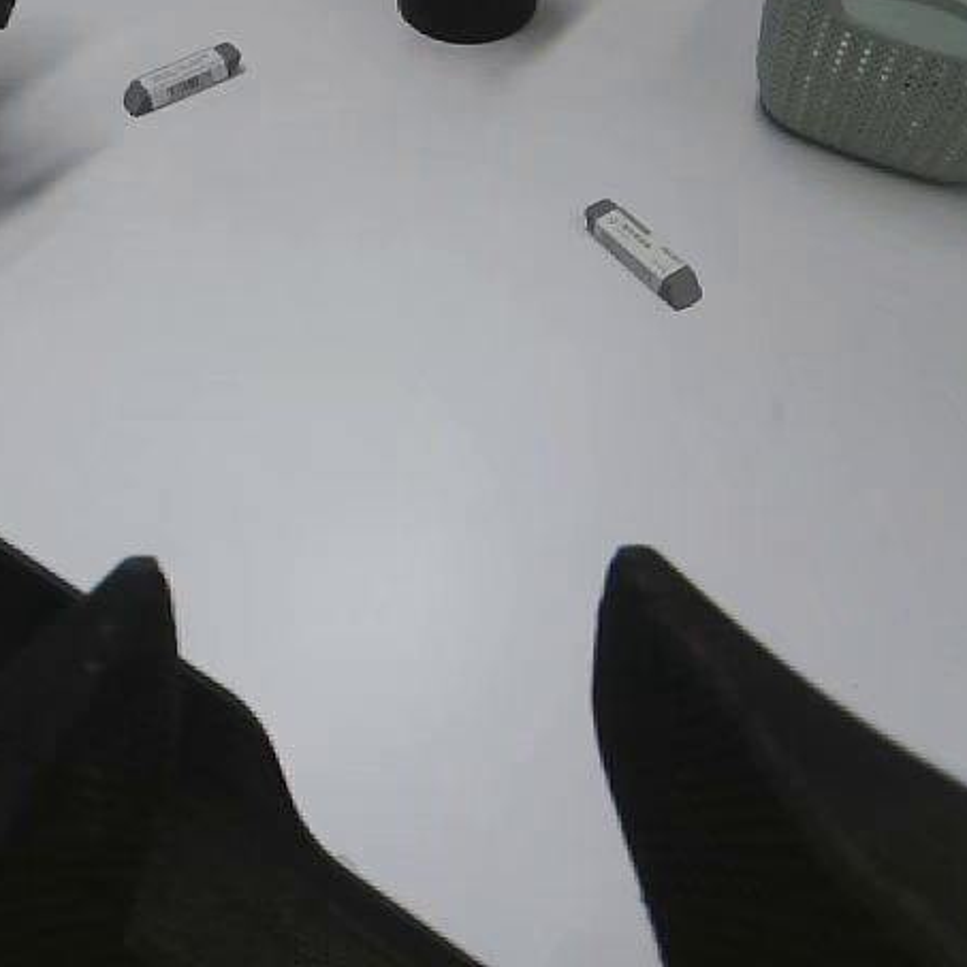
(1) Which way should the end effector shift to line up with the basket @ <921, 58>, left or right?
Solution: Should be right.
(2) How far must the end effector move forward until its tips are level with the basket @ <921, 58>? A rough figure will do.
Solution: It's 14 inches.
